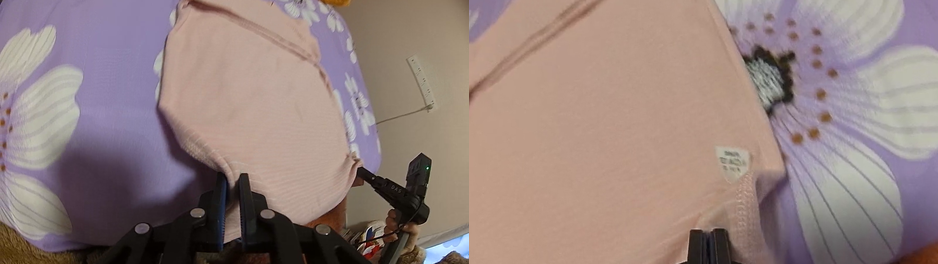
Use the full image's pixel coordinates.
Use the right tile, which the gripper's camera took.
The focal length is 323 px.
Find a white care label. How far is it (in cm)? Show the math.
Pixel: (734, 161)
Endpoints: (720, 166), (750, 155)
Span in the image = √((750 - 720)² + (166 - 155)²) = 32 px
Real span ≈ 1.6 cm
Depth = focal length · real span / span in the image = 323 · 1.6 / 32 = 16.2 cm
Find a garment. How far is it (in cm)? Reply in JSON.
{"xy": [581, 122], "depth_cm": 22.0}
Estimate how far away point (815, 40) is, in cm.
17.4
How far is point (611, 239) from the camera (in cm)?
17.4
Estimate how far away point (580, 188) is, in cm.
19.6
